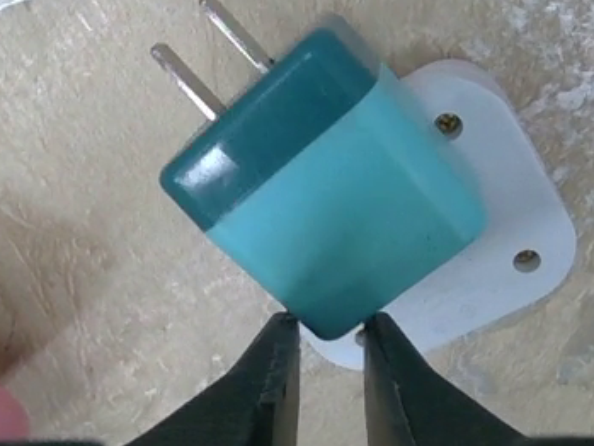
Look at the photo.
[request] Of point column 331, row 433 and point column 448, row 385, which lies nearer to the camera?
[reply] point column 448, row 385
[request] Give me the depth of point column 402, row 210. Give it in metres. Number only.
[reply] 0.129
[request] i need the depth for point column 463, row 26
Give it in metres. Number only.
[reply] 0.152
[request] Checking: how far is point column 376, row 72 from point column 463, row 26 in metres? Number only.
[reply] 0.039
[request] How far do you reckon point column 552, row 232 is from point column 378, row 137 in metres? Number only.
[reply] 0.053
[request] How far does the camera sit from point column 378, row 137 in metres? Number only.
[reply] 0.123
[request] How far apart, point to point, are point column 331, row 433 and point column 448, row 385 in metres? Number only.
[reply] 0.106
